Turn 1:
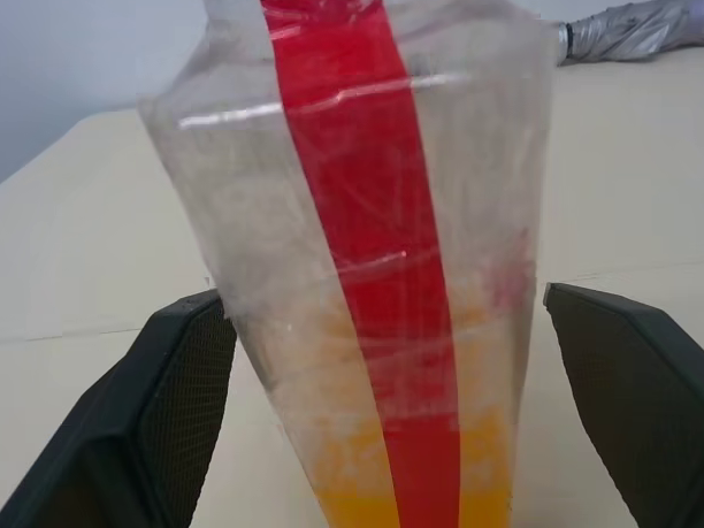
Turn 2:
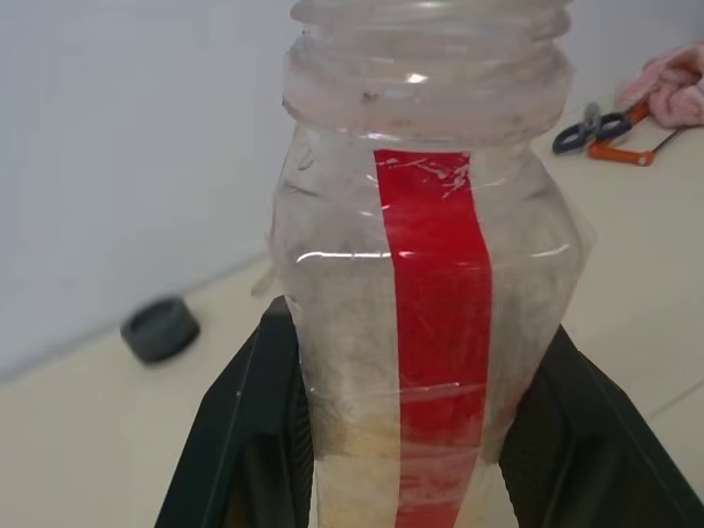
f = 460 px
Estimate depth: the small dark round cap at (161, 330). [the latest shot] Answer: Looking through the camera, the small dark round cap at (161, 330) is about 39.2 centimeters away.
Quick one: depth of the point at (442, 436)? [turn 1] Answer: The camera's distance to the point at (442, 436) comes out to 7.3 centimeters.
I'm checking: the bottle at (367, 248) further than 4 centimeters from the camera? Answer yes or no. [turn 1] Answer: Yes
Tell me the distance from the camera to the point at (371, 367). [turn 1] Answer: In camera coordinates, the point at (371, 367) has a depth of 7.0 centimeters.
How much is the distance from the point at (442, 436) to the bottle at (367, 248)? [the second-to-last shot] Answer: Going straight from the point at (442, 436) to the bottle at (367, 248) covers 3.3 centimeters.
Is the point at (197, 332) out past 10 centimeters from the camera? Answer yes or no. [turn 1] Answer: No
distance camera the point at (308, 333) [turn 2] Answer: The point at (308, 333) appears at a camera distance of 6.4 centimeters.
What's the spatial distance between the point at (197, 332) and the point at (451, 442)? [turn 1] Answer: As the crow flies, the point at (197, 332) to the point at (451, 442) is 4.5 centimeters.
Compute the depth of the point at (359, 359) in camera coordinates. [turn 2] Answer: In camera coordinates, the point at (359, 359) has a depth of 6.2 centimeters.
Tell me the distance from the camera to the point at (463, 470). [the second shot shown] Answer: The camera depth at the point at (463, 470) is 7.2 centimeters.
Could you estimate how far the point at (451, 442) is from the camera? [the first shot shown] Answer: The point at (451, 442) sits 7.3 centimeters from the camera.
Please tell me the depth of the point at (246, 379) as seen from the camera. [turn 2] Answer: The camera depth at the point at (246, 379) is 6.4 centimeters.
